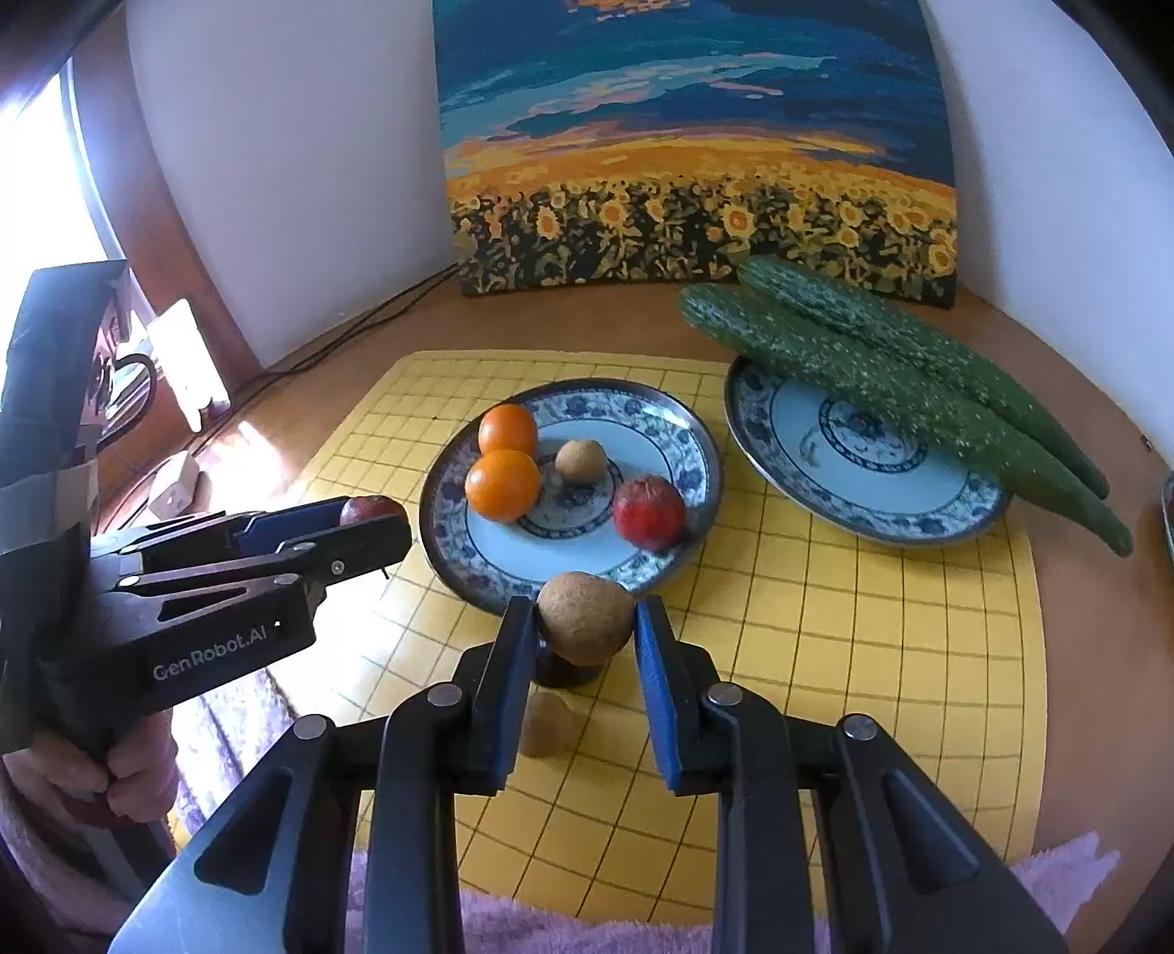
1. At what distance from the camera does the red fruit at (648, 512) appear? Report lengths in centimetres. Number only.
17.3
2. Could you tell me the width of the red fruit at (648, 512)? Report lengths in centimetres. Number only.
3.0
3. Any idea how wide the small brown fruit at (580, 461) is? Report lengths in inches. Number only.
1.0
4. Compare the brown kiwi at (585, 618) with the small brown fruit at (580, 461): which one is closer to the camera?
brown kiwi
